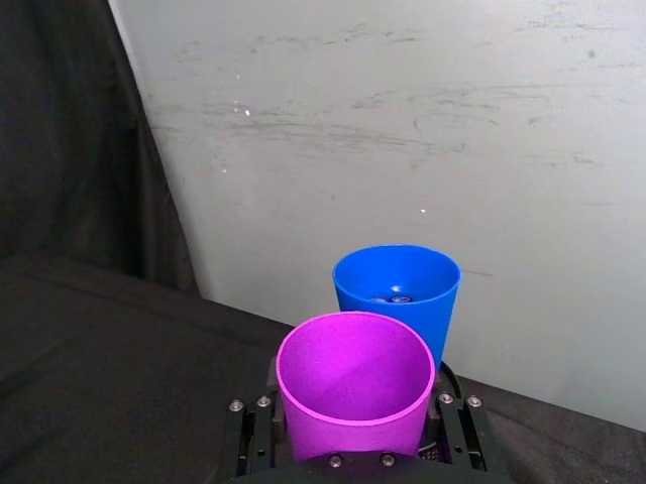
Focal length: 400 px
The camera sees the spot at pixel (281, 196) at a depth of 735 mm.
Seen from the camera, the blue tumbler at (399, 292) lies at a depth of 233 mm.
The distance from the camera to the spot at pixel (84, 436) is 336 mm.
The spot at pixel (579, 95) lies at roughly 435 mm from the camera.
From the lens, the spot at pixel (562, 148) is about 466 mm away.
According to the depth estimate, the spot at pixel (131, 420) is 346 mm from the camera.
